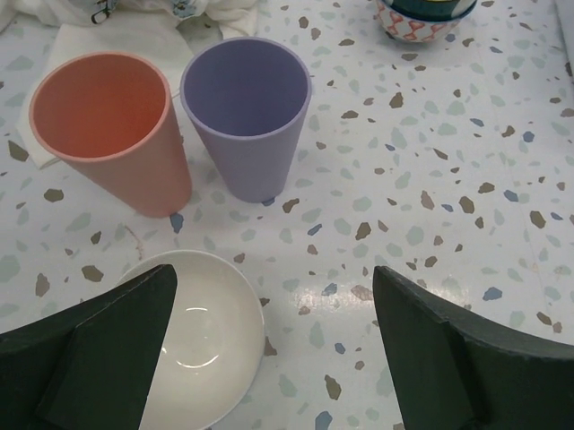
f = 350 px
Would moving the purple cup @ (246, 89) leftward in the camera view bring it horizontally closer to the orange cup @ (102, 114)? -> Yes
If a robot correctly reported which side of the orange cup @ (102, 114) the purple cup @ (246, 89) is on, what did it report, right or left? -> Right
